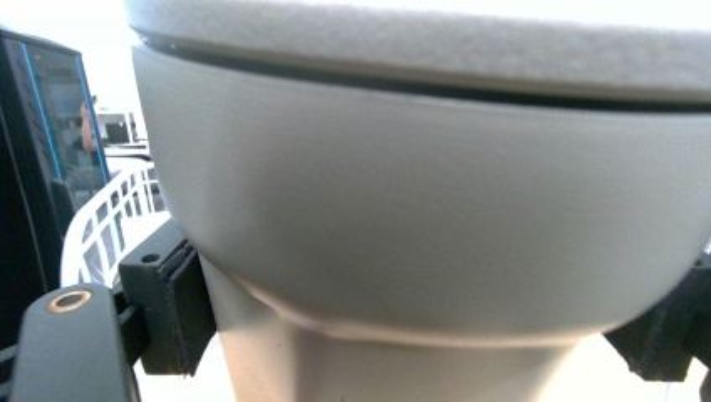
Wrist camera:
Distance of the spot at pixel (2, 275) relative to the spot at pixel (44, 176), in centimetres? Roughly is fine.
Roughly 30 centimetres.
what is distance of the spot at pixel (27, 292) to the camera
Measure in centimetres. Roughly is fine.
Roughly 106 centimetres.
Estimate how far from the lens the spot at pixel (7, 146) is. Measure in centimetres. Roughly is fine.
Roughly 96 centimetres.
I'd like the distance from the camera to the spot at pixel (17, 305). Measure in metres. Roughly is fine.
Roughly 1.05 metres.
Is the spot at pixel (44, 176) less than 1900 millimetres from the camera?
Yes.
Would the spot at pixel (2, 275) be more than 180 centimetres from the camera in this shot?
No.
